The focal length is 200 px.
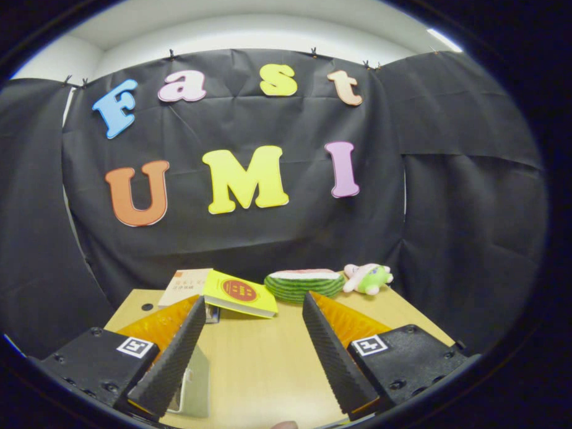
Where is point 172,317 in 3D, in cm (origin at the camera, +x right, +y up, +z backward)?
(-7.0, -7.8, -9.7)

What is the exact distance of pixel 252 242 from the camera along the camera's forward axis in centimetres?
85.0

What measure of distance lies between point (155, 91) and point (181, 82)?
13.9 cm

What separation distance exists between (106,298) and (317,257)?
4.071 feet

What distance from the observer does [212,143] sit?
2.395 feet

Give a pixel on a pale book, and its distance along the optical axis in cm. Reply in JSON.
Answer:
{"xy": [182, 285], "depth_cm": 60.5}

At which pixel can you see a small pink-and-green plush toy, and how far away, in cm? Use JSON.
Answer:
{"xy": [367, 277], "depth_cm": 68.1}

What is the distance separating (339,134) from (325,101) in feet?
0.68

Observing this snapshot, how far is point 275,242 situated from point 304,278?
0.901 feet

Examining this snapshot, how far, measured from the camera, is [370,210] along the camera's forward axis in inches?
38.49

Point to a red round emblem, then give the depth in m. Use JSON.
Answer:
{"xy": [241, 293], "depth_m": 0.613}

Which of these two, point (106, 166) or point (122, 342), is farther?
point (106, 166)

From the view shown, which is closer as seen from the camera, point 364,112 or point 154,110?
point 154,110

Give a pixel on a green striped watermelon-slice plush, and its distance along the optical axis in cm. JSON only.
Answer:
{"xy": [304, 282], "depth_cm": 63.9}

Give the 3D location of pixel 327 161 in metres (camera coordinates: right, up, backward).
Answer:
(0.194, 0.274, -0.866)

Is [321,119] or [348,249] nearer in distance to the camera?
[321,119]

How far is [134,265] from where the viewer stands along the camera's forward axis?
0.72m

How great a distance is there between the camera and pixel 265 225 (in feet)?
2.80

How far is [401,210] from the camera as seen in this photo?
101.4 centimetres

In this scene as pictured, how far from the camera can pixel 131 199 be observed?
0.67 m

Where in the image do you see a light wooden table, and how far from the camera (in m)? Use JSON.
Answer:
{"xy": [259, 361], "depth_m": 0.396}

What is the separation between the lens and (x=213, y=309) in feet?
1.91
